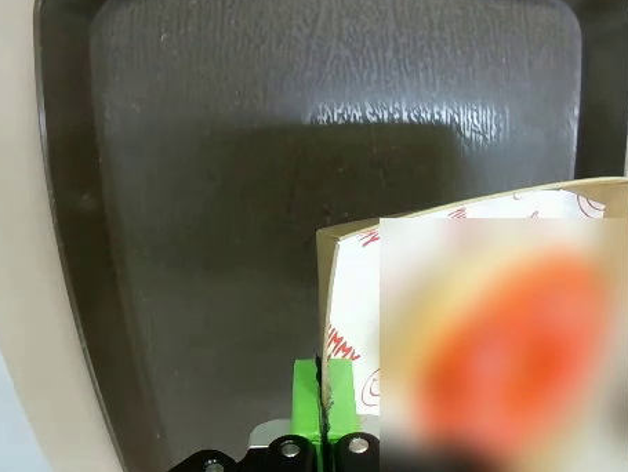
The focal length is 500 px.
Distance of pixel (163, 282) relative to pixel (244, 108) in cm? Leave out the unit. 9.7
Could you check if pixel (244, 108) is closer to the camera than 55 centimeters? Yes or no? Yes.
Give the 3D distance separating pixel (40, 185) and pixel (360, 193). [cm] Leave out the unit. 16.2
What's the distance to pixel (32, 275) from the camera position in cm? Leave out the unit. 23.9
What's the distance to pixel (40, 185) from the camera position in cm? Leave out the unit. 22.4
